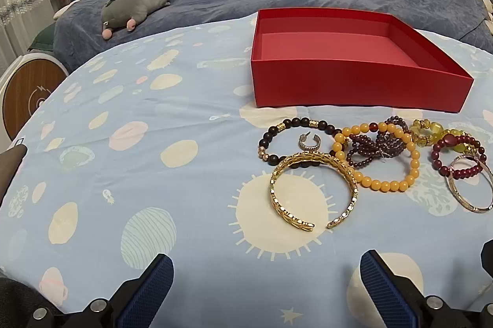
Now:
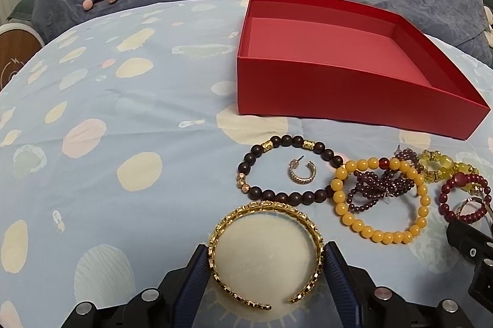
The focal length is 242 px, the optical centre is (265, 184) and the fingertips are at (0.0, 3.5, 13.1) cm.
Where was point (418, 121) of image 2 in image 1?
[410, 99]
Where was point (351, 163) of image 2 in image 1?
[347, 129]
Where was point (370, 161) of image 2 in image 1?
[361, 126]
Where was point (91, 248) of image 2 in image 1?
[138, 212]
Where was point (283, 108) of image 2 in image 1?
[293, 99]
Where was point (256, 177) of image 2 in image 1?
[273, 150]
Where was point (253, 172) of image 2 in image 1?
[271, 146]
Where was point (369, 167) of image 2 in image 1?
[362, 131]
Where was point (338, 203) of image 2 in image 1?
[339, 160]
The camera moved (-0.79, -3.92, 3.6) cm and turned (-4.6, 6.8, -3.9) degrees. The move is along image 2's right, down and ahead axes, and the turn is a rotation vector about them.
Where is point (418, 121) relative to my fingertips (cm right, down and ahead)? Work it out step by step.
Same point in image 1: (410, 99)
Lens distortion: noticeable, but triangulation still works here
Without the rotation = (410, 99) rotated by (4.6, -6.8, 3.9) degrees = (383, 92)
Shift in x = 383 - 418 = -35 px
Pixels from centre = 383 - 265 = 118 px
Depth = (focal length × move right - pixels from centre × move ahead) / shift = (242 × (-0.79) - 118 × 3.6) / (-35) = (-191.18 - 424.8) / (-35) = -615.98 / (-35) = 17.6 cm
Right of the camera ≈ 13.4 cm
Down from the camera ≈ -5.5 cm
From the fingertips = (right, down, depth) - fingertips = (13.4, -5.5, 17.6) - (0.0, 3.5, 13.1) = (13.4, -9.0, 4.5) cm
Is that point where the fingertips would close? no
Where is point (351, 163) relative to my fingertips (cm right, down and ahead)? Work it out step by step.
Same point in image 1: (347, 129)
Lens distortion: small
Without the rotation = (347, 129) rotated by (4.6, -6.8, 3.9) degrees = (322, 115)
Shift in y = 115 - 163 = -48 px
Pixels from centre = 115 - 184 = -69 px
Depth = (focal length × move down - pixels from centre × move ahead) / shift = (242 × (-3.92) - (-69) × 3.6) / (-48) = (-948.64 - (-248.4)) / (-48) = -700.24 / (-48) = 14.6 cm
Right of the camera ≈ 5.5 cm
Down from the camera ≈ -1.3 cm
From the fingertips = (right, down, depth) - fingertips = (5.5, -1.3, 14.6) - (0.0, 3.5, 13.1) = (5.5, -4.8, 1.5) cm
Is that point where the fingertips would close? no
